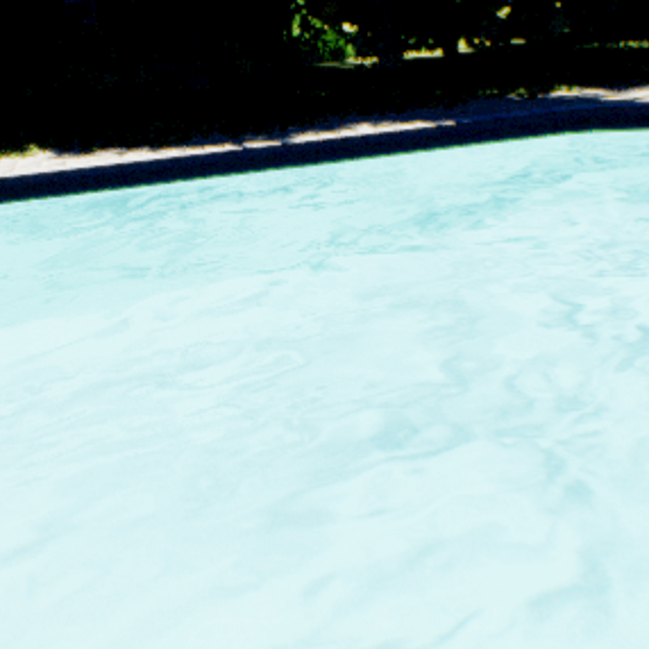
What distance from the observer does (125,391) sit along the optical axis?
353 inches

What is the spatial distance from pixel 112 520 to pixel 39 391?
304cm

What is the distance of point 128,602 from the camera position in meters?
5.90

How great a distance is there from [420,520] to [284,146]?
19.5 ft

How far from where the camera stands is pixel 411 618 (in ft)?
18.8

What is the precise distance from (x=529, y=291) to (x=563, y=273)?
823 mm

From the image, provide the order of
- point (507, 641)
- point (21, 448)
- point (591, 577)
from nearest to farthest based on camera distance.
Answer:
1. point (507, 641)
2. point (591, 577)
3. point (21, 448)

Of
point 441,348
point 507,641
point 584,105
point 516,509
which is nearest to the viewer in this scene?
point 507,641

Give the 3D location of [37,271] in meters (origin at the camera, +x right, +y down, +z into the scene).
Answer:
(-4.24, -0.78, 10.10)

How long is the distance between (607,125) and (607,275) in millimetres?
2572

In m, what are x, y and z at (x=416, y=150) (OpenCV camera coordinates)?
(1.31, -2.67, 11.28)

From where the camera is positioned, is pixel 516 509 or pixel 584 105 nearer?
pixel 516 509

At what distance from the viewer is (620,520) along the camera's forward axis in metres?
6.59

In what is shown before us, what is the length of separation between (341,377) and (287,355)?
96 centimetres

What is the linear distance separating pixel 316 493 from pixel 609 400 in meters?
3.31

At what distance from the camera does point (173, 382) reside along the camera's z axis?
910 centimetres

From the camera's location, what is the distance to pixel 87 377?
369 inches

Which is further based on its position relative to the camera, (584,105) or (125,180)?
(584,105)

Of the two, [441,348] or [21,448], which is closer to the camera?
[21,448]

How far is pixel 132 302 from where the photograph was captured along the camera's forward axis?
35.3ft

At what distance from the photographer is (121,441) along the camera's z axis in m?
7.98

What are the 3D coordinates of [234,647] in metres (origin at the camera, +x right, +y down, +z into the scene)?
(-0.71, 2.37, 5.50)

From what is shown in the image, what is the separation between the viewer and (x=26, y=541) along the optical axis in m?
6.58
